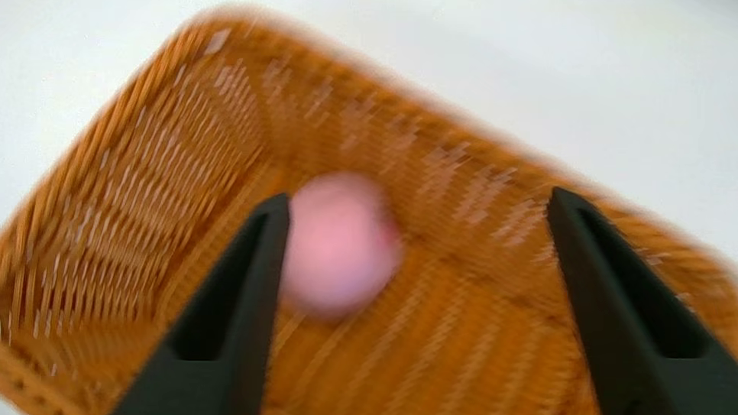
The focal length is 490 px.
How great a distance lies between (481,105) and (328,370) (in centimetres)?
20.0

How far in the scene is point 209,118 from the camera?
0.26 meters

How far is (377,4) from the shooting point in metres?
0.37

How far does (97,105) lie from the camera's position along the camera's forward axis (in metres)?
0.33

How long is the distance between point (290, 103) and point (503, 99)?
155 mm

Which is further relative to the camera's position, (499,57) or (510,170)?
(499,57)

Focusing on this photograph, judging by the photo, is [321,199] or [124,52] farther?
[124,52]

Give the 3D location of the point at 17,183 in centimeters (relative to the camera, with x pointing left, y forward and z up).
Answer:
(21.8, 30.6, 1.5)

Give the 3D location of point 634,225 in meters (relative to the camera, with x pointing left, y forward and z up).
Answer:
(-0.115, 0.212, -0.008)

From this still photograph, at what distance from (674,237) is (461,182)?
0.10m

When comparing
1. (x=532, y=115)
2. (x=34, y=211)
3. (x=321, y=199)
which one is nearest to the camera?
(x=34, y=211)

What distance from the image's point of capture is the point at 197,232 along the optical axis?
0.28 metres

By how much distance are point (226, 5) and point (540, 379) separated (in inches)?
12.88

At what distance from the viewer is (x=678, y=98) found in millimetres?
344

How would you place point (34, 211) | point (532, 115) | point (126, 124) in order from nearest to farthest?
point (34, 211) → point (126, 124) → point (532, 115)

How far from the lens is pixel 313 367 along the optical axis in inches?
10.40

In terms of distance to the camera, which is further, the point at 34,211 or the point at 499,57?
the point at 499,57

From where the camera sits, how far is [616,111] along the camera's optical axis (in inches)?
13.33

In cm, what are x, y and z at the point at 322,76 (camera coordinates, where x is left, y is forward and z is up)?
(2.2, 23.5, 6.1)

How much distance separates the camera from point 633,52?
0.36 meters

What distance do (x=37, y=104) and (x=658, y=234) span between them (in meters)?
0.37

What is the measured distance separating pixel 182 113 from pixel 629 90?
295 millimetres

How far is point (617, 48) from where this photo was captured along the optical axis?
35.9 centimetres
